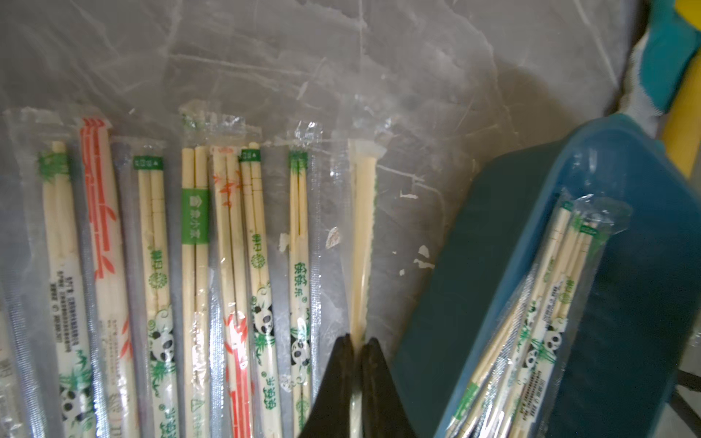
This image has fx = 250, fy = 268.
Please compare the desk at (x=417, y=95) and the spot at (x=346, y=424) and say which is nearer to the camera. the spot at (x=346, y=424)
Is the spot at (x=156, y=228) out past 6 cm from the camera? yep
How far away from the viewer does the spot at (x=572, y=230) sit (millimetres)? 192 mm
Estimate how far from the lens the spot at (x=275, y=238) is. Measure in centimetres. 14.2 cm
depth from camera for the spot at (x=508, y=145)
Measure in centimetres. 18.3 cm
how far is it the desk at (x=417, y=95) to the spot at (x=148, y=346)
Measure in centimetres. 20.3 cm
